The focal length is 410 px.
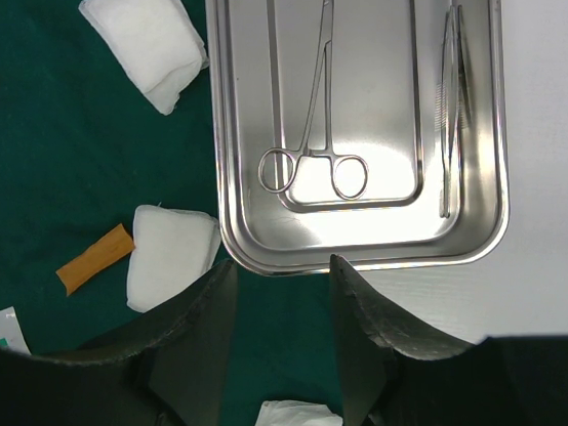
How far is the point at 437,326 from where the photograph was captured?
262 millimetres

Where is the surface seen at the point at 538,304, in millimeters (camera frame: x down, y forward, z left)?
(60, 258, -167)

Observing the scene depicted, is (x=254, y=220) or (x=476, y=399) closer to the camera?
(x=476, y=399)

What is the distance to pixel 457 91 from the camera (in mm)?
246

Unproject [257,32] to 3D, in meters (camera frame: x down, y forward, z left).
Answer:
(-0.114, 0.256, 0.016)

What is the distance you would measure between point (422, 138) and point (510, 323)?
0.134m

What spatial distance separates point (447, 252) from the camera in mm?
231

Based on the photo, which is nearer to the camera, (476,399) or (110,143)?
(476,399)

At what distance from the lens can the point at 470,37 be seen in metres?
0.236

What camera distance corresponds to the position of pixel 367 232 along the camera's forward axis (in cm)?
26.1

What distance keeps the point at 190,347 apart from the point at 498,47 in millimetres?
217

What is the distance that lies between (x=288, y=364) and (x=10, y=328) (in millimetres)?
191

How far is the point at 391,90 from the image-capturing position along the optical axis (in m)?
0.255

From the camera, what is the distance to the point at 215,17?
218mm

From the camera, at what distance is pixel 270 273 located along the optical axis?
22.0 centimetres

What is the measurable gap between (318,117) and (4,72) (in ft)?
0.690

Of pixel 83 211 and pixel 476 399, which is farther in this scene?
pixel 83 211

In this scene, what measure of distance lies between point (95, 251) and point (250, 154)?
12.1cm

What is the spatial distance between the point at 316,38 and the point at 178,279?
0.577ft

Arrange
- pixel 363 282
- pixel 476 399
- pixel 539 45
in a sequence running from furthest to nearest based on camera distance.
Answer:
pixel 539 45 → pixel 363 282 → pixel 476 399

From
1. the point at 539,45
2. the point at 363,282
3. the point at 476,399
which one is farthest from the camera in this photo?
the point at 539,45

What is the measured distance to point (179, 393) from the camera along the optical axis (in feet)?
0.248

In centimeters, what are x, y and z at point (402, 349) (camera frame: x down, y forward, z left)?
(2.3, 6.6, -1.9)
